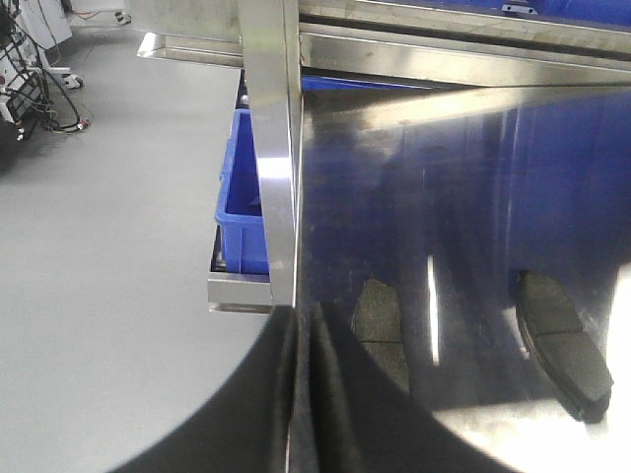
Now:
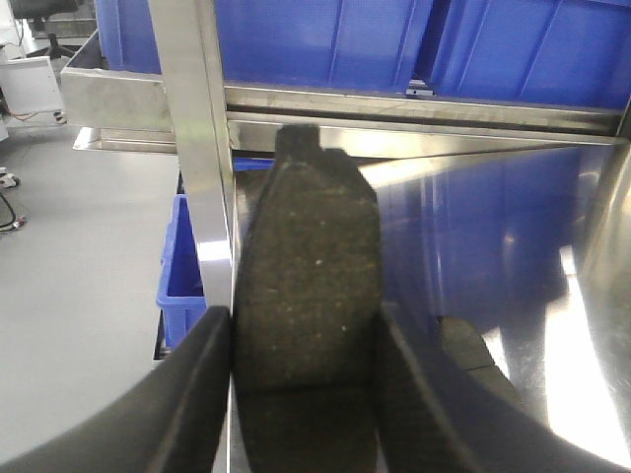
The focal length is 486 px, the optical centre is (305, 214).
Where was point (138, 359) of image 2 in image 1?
[195, 267]
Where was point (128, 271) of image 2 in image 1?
[186, 181]
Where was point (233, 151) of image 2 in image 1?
[303, 68]
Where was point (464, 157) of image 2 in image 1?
[563, 89]
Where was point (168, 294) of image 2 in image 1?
[226, 211]
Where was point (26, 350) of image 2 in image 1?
[91, 248]
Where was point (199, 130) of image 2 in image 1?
[269, 42]
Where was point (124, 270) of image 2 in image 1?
[182, 180]
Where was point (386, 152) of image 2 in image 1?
[475, 78]
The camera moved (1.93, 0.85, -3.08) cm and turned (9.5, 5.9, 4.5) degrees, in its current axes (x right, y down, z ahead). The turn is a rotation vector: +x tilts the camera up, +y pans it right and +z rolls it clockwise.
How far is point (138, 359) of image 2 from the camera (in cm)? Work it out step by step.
Same point in image 1: (195, 267)
Lens distortion: small
Without the rotation = (195, 267) rotated by (-9.5, -5.9, -4.5) degrees = (144, 365)
Shift in x = 144 − 138 = 6 px, too small to triangulate
Depth by eye ≈ 130.6 cm
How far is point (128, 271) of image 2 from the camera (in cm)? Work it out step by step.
Same point in image 1: (186, 181)
Lens distortion: small
Without the rotation = (186, 181) rotated by (-9.5, -5.9, -4.5) degrees = (132, 274)
Shift in x = 132 − 128 = 4 px, too small to triangulate
Depth by eye ≈ 159.8 cm
